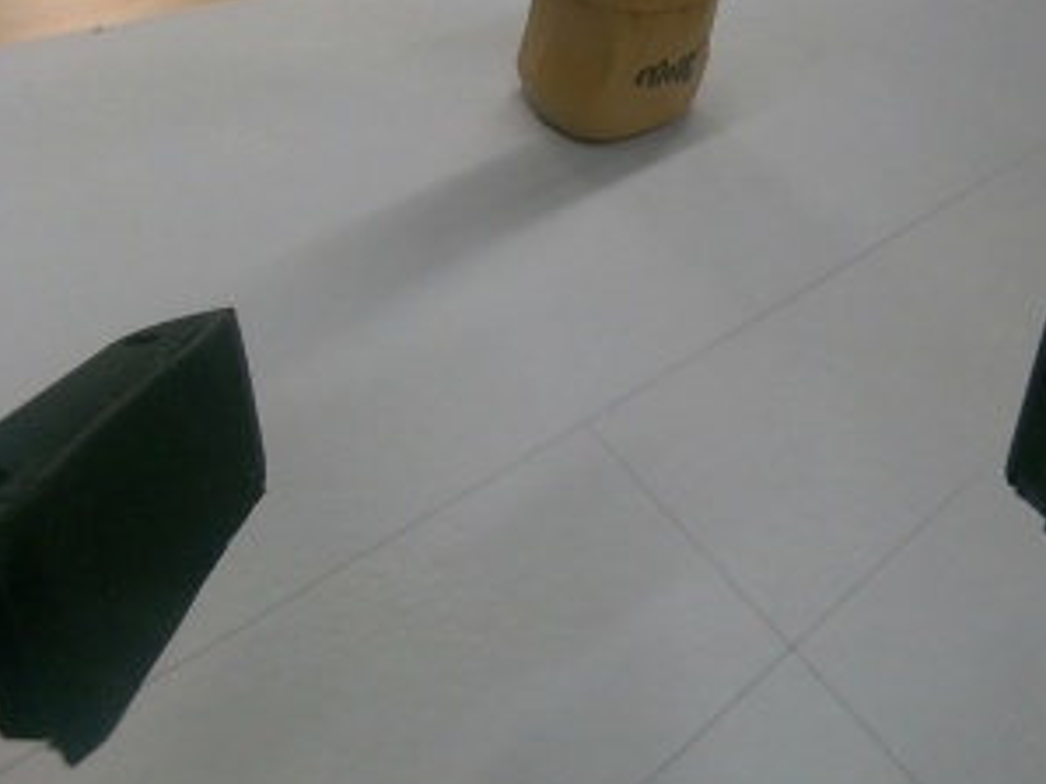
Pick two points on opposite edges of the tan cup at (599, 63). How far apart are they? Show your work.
Actual size ≈ 8.1 cm
Edges: (519, 63), (704, 63)
Size in the image = 704 - 519 = 185 px
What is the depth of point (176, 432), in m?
0.071
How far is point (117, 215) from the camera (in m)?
0.277
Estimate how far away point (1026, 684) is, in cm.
21.4
